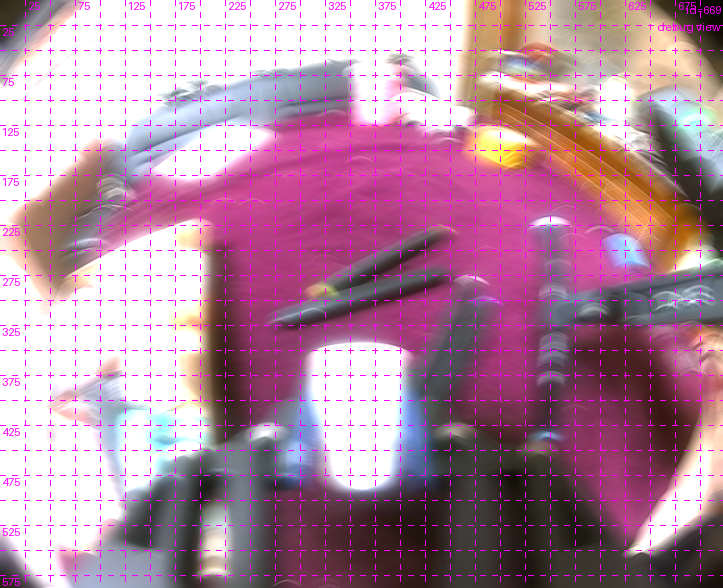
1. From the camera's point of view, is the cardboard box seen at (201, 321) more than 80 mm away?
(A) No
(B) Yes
B
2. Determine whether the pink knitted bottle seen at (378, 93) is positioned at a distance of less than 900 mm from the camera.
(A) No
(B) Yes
B
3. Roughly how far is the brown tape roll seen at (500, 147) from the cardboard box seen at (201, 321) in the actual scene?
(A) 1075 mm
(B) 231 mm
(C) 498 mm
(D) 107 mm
C
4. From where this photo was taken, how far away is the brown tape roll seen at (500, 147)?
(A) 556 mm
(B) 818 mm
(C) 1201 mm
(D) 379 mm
D
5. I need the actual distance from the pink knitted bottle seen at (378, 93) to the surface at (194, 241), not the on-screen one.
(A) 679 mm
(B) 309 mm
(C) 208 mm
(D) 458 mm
D
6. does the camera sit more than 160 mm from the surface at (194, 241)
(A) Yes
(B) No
A
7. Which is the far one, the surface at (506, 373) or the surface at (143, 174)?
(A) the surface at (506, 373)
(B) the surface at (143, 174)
B
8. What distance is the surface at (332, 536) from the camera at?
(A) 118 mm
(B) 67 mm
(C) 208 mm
A
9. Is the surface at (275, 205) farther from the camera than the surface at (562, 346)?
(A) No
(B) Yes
B
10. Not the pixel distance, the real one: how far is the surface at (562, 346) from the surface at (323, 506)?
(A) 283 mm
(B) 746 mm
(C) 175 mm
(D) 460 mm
C
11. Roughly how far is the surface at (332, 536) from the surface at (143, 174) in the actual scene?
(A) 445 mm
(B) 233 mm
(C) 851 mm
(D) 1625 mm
D
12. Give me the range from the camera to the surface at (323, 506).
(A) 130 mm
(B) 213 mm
A
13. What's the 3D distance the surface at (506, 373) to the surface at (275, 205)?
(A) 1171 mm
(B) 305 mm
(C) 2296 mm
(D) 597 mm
B
